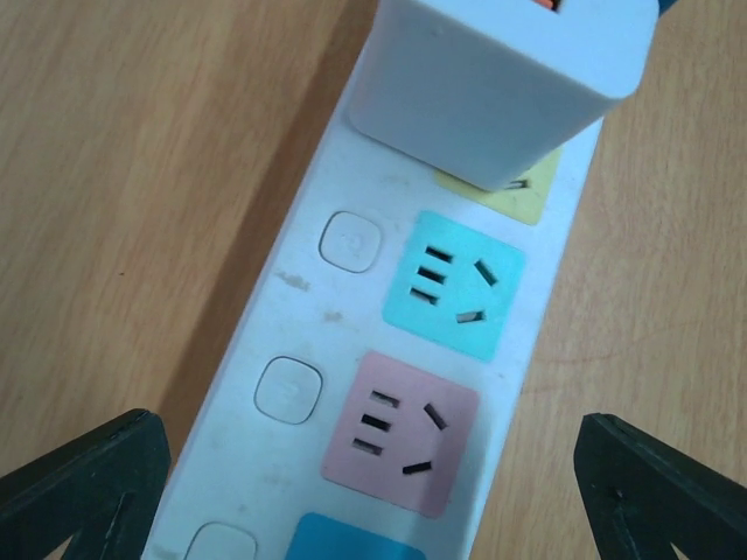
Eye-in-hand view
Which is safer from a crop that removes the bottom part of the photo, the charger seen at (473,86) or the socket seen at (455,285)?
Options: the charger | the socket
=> the charger
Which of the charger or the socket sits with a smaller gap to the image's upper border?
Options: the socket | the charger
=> the charger
